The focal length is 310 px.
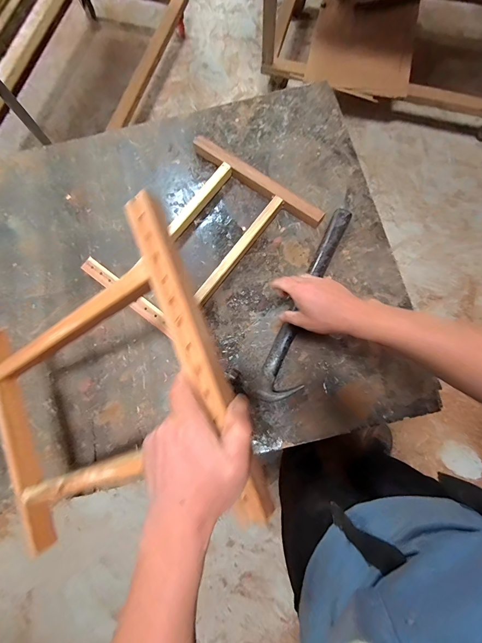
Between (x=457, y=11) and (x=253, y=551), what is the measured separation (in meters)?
2.525

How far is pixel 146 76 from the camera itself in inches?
54.09

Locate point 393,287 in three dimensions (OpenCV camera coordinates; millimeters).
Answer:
(298, -66, 609)

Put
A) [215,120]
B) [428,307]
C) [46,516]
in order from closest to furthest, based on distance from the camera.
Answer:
[46,516] → [215,120] → [428,307]

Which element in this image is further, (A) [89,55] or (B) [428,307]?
(A) [89,55]

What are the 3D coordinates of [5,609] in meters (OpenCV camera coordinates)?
(-0.844, 1.032, 1.111)

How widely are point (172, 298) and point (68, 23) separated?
208.5 cm

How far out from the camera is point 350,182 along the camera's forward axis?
2.175 ft

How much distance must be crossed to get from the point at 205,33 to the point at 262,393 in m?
1.941

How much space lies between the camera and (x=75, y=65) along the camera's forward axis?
5.040ft

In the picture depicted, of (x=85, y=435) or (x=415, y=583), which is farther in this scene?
(x=85, y=435)

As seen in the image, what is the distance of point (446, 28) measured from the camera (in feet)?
5.072

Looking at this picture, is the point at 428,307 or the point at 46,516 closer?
the point at 46,516

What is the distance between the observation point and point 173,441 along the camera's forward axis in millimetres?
253

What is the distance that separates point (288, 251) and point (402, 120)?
4.476ft

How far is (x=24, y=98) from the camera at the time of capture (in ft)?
4.903

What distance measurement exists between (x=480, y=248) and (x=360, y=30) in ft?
3.758

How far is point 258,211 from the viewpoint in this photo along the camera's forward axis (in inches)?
25.92

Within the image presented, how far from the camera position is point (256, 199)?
2.181 feet

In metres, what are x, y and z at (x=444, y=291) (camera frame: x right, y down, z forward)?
(0.853, -0.125, 1.301)

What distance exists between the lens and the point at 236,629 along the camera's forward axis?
3.607 feet

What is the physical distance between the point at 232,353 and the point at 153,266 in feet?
1.062

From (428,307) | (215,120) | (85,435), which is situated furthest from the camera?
(428,307)
